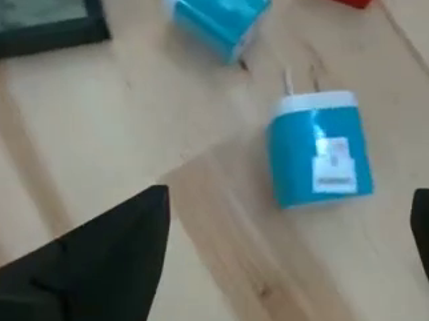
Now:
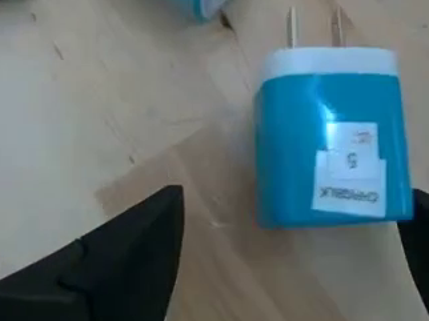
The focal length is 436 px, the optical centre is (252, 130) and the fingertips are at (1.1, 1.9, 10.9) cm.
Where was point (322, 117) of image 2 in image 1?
[314, 136]
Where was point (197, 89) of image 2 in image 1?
[224, 110]
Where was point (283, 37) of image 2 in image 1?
[281, 86]
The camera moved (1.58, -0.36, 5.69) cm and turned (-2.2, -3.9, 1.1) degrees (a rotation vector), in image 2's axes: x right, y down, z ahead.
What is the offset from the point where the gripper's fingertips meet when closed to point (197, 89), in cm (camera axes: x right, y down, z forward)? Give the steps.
Same point in image 1: (224, 110)
Lens distortion: small
Without the rotation = (224, 110) rotated by (2.2, 3.9, -1.1) degrees = (253, 93)
Shift in x = 253 − 197 = 56 px
Pixels from centre = 253 − 252 = 1 px
Depth = (focal length × move right − pixels from centre × move ahead) / shift = (436 × 1.58 − 1 × 5.69) / 56 = (688.88 − 5.69) / 56 = 683.19 / 56 = 12.2 cm
Right of the camera = (x − centre x) × depth / focal length = (197 − 252) × 12.2 / 436 = -1.5 cm
Down from the camera = (y − centre y) × depth / focal length = (89 − 130) × 12.2 / 436 = -1.1 cm
Offset = (right, down, depth) − fingertips = (-1.5, -1.1, 12.2) − (1.1, 1.9, 10.9) = (-2.6, -3.0, 1.3) cm
Is that point where the fingertips would close? no
